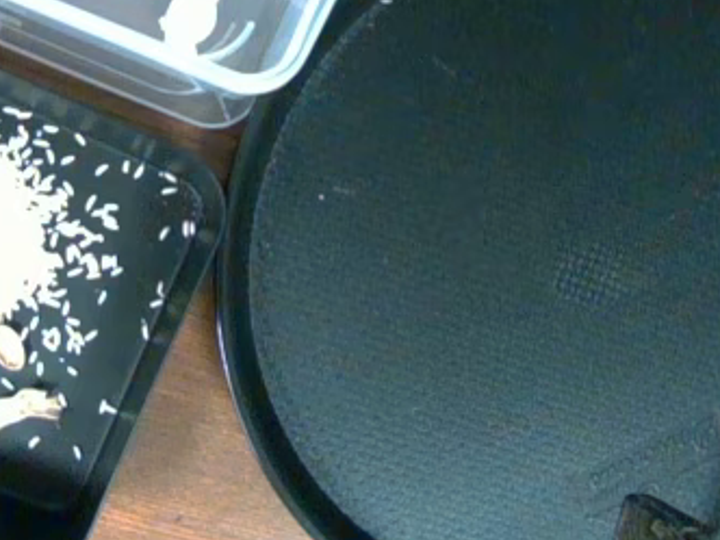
The distance between the lens and the spot at (x=699, y=428) is thirty-eight centimetres.
Between the spot at (x=534, y=118) and the spot at (x=699, y=428), the distance is eighteen centimetres.
Measured point to point, the spot at (x=614, y=428) and the spot at (x=330, y=413) are fifteen centimetres apart.
